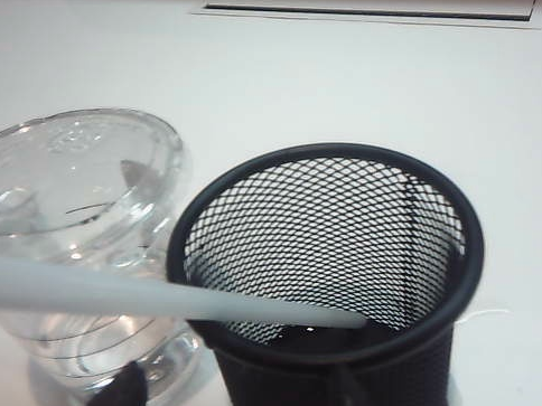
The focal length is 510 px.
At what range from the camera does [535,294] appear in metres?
0.237

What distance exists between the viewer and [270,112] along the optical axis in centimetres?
40.6

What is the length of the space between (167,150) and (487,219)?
187 mm

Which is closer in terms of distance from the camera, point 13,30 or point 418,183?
point 418,183

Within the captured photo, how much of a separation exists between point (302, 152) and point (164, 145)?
0.050m

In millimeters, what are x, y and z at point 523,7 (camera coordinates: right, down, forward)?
(253, -196, 498)

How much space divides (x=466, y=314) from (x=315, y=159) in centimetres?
11.1

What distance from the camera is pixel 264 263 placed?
0.675 feet

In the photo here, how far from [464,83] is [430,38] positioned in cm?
9.4

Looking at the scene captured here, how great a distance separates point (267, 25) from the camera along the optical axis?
55.7 centimetres

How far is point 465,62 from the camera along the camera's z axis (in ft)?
1.396

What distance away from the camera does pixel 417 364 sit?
0.426 feet

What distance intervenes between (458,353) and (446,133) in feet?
0.575

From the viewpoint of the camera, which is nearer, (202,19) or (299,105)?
(299,105)

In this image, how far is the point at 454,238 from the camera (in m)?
0.151

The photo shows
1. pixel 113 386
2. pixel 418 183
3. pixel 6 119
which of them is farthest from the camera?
pixel 6 119

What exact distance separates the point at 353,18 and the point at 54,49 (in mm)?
340

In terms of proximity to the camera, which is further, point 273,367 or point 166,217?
point 166,217

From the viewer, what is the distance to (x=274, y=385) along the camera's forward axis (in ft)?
0.433

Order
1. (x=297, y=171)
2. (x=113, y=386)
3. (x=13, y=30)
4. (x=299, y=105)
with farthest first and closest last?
(x=13, y=30), (x=299, y=105), (x=297, y=171), (x=113, y=386)

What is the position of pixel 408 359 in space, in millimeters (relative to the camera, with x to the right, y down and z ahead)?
(33, 38, 124)

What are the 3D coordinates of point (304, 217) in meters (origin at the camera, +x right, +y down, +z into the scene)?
(0.013, 0.006, 0.201)

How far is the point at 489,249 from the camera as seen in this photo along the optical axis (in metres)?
0.263
